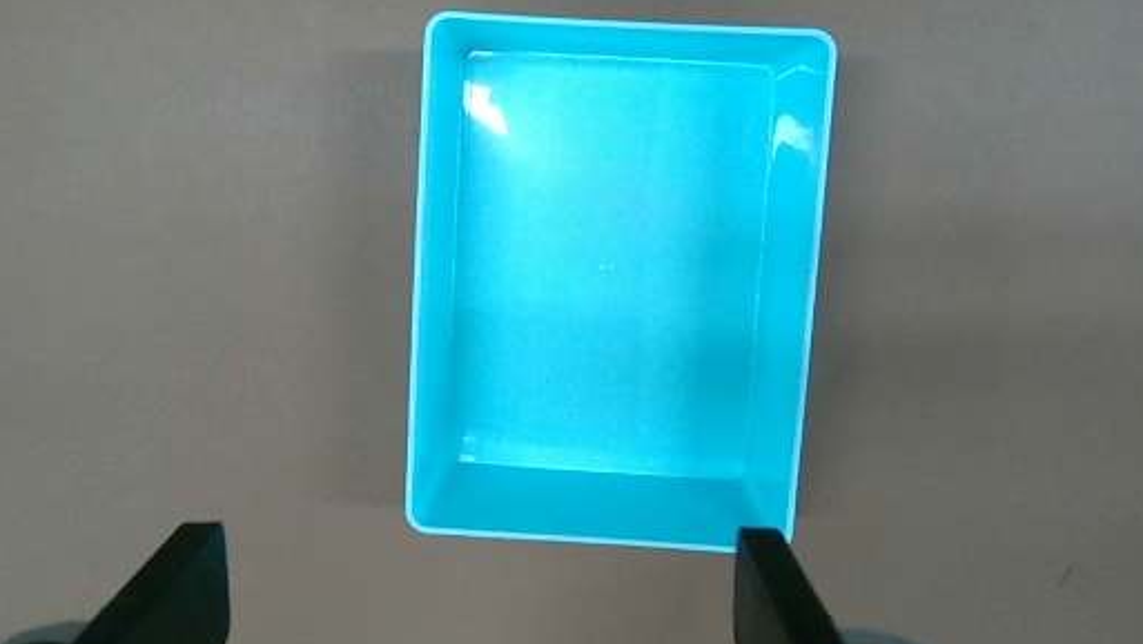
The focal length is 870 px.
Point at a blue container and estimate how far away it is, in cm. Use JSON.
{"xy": [624, 172], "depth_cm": 61.4}
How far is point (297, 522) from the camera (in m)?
0.65
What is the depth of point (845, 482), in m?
0.63
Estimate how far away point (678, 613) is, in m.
0.65
